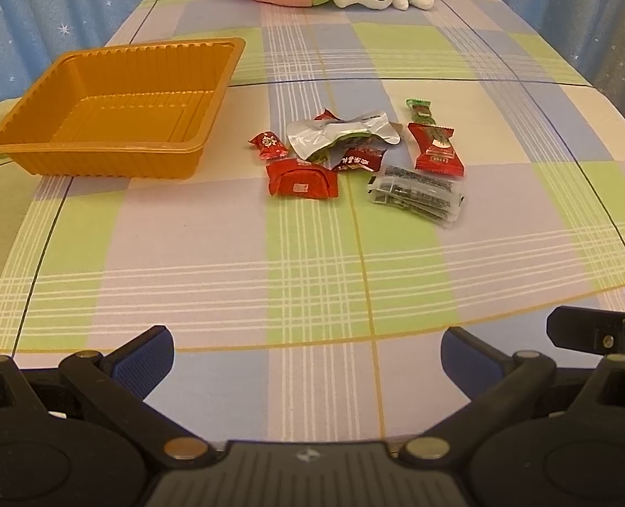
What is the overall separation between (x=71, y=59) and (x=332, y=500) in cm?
59.5

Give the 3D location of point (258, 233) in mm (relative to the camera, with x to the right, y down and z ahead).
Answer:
(-47, -18, 357)

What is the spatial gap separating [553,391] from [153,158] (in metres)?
0.360

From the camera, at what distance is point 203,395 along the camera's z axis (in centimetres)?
27.3

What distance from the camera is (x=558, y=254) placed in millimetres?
344

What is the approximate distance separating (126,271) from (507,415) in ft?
1.075

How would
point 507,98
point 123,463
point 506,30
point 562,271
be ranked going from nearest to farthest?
point 123,463 < point 562,271 < point 507,98 < point 506,30

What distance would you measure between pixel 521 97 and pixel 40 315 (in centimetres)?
62.4

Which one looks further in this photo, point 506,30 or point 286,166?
point 506,30

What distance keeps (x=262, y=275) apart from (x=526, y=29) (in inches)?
28.01

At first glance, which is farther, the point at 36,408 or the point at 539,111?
the point at 539,111

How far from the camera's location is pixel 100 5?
2.511 ft

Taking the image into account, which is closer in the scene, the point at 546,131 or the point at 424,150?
the point at 424,150

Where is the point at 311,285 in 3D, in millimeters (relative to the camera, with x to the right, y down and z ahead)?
(-1, 25, 327)

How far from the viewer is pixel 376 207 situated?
375mm

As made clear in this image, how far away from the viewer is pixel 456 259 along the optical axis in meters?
0.342

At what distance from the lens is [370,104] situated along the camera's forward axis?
469 mm

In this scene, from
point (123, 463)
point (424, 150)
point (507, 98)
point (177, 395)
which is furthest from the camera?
point (507, 98)

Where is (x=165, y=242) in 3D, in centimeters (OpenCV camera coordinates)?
(-13.0, -0.9, 34.9)

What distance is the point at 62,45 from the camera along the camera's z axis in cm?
81.2

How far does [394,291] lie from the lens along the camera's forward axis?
1.064ft

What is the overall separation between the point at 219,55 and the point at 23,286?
0.342 meters

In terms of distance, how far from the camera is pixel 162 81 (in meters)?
0.472
